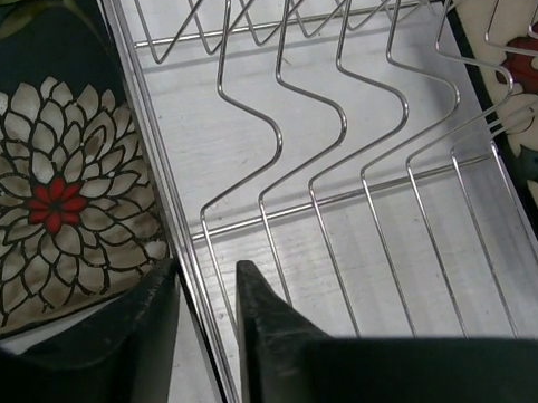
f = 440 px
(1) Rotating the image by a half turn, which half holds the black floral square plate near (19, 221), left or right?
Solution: right
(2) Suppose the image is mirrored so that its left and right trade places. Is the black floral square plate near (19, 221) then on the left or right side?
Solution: right
